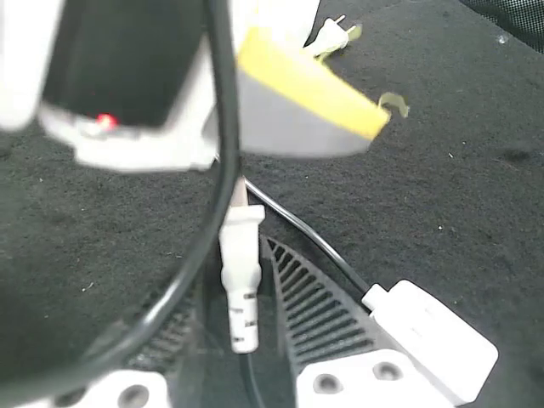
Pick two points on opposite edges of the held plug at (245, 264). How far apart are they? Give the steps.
Physical size ≈ 1.1 cm
Endpoints: (222, 263), (259, 265)
Apparent size = √((259 − 222)² + (265 − 263)²) = 37 px
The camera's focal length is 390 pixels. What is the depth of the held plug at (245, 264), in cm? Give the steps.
Depth = focal length × physical size ÷ apparent size = 390 × 1.1 ÷ 37 = 11.6 cm
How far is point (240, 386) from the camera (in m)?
0.15
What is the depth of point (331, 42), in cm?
29.9
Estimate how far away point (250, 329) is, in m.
0.12
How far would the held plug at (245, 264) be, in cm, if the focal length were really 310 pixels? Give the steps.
Depth = focal length × physical size ÷ apparent size = 310 × 1.1 ÷ 37 = 9.2 cm
